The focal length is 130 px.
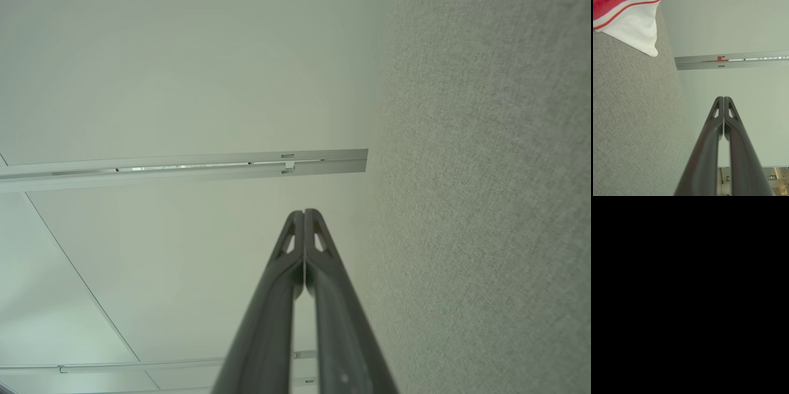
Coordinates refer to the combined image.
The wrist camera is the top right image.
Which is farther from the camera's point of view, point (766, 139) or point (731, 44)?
point (766, 139)

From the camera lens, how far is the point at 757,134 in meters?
0.871

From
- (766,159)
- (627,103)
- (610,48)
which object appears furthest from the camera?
(766,159)

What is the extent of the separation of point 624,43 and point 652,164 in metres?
0.214

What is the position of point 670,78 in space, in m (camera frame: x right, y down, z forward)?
(-0.050, -0.049, 0.350)

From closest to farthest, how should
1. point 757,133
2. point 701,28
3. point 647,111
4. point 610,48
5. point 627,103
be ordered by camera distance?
1. point 610,48
2. point 627,103
3. point 647,111
4. point 701,28
5. point 757,133

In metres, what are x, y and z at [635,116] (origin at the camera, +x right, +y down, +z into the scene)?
(-0.085, 0.029, 0.230)

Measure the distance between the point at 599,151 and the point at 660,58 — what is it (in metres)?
0.201

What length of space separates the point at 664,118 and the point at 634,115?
9.4cm

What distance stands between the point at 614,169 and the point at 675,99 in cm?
21.0

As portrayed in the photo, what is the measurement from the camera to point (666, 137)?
1.058 ft

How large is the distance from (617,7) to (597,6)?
21 millimetres

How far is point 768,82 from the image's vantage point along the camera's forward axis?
0.655 m

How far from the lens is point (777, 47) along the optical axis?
0.551 meters

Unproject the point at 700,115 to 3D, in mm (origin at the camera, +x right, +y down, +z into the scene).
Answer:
(65, 112, 886)

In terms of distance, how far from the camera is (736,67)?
2.168ft

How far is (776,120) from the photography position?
771mm

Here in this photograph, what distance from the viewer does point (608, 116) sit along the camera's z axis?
7.35 inches

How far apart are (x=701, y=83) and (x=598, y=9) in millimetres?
629

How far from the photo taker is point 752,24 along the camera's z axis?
53.4cm

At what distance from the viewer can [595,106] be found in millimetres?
172

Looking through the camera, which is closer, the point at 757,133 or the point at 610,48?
the point at 610,48

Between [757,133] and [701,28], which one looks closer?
[701,28]
